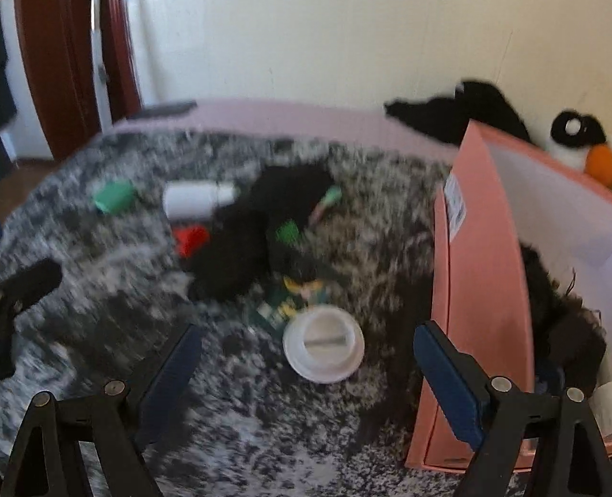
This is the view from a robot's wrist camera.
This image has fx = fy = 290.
Q1. From the point at (540, 370), how far is the white lid at pixel (324, 344)? [metres] Return JSON.
A1. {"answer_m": 0.178}

Q2. Looking at this photo, what's the depth of the point at (195, 413)? [metres] Return JSON.
A2. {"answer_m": 0.185}

Q3. Which has the larger depth value, the point at (117, 389) or the point at (352, 480)? Return JSON.
A3. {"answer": "point at (352, 480)"}

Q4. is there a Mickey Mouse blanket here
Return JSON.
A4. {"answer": false}

